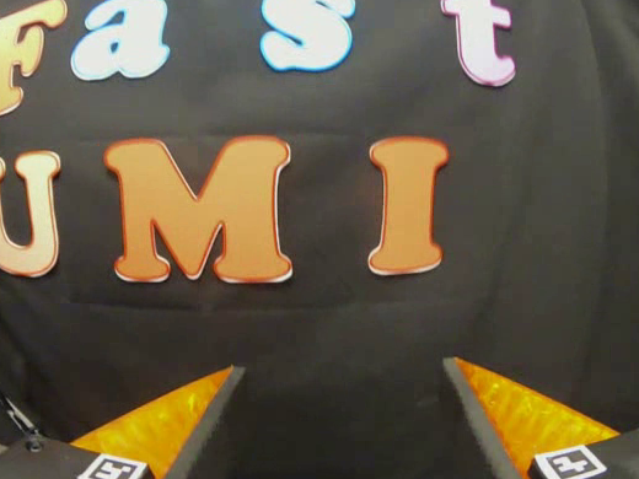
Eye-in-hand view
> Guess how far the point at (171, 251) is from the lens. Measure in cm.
74.5
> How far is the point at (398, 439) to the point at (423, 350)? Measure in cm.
32.3
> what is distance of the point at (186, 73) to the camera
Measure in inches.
27.5
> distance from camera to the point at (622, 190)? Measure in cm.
79.5
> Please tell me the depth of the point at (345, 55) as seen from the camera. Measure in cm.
73.6
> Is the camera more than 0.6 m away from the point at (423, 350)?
Yes.
